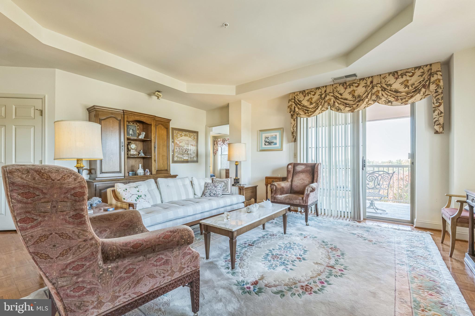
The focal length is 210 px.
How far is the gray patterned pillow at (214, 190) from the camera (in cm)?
370.3
